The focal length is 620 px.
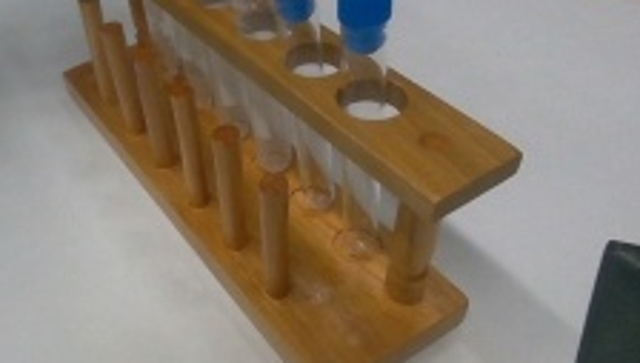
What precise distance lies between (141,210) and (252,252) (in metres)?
0.070

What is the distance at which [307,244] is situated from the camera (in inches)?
10.02

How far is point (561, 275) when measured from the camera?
0.269 meters

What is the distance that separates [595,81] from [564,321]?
0.167m

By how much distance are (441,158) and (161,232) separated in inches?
5.53

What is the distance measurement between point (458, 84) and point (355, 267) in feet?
0.524

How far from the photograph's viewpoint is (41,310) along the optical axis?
0.788ft

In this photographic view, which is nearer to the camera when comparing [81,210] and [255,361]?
[255,361]

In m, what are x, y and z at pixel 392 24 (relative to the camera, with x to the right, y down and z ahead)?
(0.043, -0.098, 0.411)

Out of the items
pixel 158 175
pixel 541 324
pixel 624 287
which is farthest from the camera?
pixel 158 175

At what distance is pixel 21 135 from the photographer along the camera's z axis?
322 mm

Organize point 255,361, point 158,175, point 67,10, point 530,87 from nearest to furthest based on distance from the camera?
point 255,361 → point 158,175 → point 530,87 → point 67,10

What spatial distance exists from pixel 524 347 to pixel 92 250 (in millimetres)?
180

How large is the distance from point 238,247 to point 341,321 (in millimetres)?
51

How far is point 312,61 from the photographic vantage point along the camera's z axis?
0.746 ft

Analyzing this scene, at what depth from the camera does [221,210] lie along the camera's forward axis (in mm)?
237

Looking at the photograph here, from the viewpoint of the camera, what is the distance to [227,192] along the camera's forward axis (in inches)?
9.07

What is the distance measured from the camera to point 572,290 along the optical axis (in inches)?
10.42

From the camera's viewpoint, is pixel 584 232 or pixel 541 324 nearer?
pixel 541 324

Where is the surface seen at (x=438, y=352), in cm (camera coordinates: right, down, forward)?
(4.3, 6.4, 23.9)

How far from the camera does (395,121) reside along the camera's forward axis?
20.0 cm

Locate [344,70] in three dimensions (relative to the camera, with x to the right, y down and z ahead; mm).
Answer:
(7, -36, 211)

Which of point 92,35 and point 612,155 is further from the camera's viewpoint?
point 612,155
